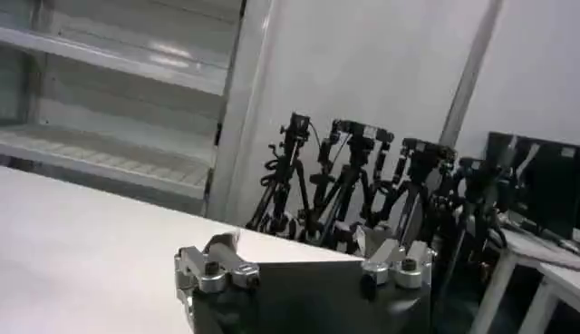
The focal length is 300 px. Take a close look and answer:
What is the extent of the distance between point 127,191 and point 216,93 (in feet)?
2.335

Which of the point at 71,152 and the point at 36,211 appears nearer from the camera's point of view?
the point at 36,211

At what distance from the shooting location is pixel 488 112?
1.608 m

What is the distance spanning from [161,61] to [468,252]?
152.8cm

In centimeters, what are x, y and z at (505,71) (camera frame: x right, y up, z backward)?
(111.0, 53.0, -155.6)

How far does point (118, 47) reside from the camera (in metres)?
1.319

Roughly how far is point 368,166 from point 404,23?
773 millimetres

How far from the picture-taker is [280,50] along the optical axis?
1492mm

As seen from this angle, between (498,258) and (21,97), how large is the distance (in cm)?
213.4

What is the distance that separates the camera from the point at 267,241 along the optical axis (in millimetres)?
640

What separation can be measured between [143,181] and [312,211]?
2.066ft

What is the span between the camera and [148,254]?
0.495 metres

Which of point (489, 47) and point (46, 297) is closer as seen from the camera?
point (46, 297)

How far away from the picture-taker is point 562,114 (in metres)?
1.602

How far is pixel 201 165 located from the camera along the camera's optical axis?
1.338m

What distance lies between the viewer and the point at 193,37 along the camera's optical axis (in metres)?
1.314

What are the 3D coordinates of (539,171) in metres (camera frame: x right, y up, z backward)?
(1.060, 0.007, -1.278)

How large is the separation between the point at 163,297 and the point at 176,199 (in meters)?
1.042

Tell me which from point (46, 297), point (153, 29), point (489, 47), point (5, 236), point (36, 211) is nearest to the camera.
point (46, 297)

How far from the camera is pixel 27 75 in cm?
128.8

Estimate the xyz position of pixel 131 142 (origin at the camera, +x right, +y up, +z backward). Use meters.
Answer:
(-0.751, 0.138, -1.386)

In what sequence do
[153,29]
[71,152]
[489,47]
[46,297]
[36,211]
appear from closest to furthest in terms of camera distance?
[46,297] < [36,211] < [71,152] < [153,29] < [489,47]
